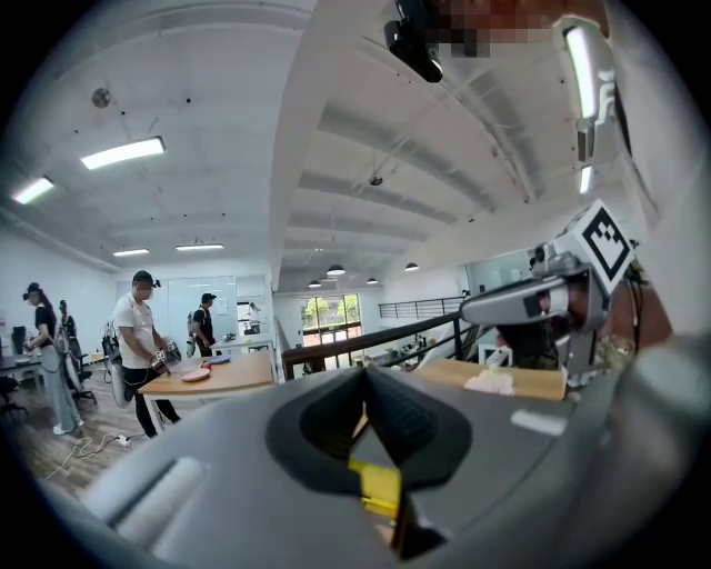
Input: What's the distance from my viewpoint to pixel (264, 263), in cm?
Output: About 481.7 centimetres.
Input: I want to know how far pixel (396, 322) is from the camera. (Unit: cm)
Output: About 741.5 centimetres.
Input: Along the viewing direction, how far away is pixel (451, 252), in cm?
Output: About 584.0 centimetres.
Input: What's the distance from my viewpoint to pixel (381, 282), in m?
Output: About 7.793 metres.
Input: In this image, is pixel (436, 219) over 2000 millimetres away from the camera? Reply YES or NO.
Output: YES.
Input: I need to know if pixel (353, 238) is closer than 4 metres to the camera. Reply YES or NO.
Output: NO.
